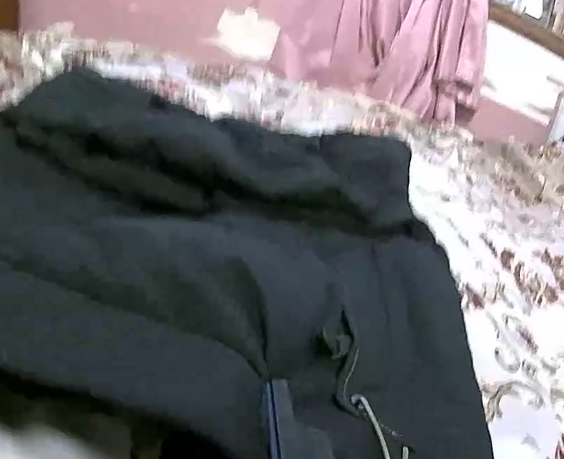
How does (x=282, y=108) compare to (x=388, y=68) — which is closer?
(x=282, y=108)

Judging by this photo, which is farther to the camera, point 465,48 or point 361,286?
point 465,48

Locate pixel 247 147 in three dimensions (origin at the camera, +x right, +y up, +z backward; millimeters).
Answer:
(-34, 85, -430)

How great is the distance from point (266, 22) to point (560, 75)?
1.08 m

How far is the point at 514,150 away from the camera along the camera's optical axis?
1.22m

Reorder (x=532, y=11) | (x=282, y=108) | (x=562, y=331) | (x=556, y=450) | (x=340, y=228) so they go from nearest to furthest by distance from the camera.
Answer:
1. (x=556, y=450)
2. (x=340, y=228)
3. (x=562, y=331)
4. (x=282, y=108)
5. (x=532, y=11)

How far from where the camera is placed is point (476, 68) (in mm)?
1245

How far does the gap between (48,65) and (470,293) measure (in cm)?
129.0

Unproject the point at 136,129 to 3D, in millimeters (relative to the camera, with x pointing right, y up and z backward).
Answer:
(-141, 102, -396)

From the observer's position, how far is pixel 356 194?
1.315 feet

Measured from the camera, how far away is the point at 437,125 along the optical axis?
1269mm

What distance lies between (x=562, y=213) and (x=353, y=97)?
0.73m

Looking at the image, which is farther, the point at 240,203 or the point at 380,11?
the point at 380,11

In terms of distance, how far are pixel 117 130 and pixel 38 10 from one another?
1518mm

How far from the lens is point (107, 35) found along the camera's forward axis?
1418mm

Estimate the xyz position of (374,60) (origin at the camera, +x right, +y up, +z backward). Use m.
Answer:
(0.313, 0.566, -1.318)

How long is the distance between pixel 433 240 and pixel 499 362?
12.9 centimetres

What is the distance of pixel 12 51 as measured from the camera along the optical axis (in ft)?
3.73

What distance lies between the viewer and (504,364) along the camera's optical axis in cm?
32.7

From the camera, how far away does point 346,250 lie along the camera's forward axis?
350 mm

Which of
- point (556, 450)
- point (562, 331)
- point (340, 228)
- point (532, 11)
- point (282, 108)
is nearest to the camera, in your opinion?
point (556, 450)

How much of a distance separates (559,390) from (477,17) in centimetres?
123.6

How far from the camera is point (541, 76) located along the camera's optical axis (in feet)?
4.15
